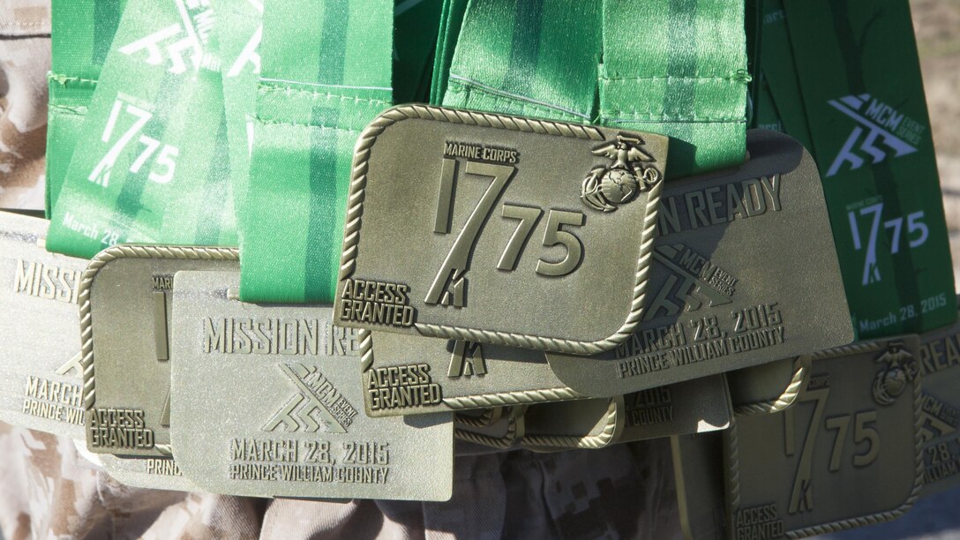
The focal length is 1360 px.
Does a 10 cm opening suffice to grasp the rectangular medal at (499,229) across its width?
[A] No
[B] Yes
[B] Yes
Estimate the eagle globe and anchor emblem at (619,174)'s real width, not how big it looks in the image. Answer in centimeters. No need to be exact.
2 cm
From the camera, how far is the rectangular medal at (499,229)?
[A] 91 cm
[B] 56 cm
[C] 35 cm
[D] 21 cm
[C] 35 cm
Estimate the distance between the camera and the eagle globe and anchor emblem at (619,174).
[A] 34 cm
[B] 108 cm
[C] 61 cm
[A] 34 cm
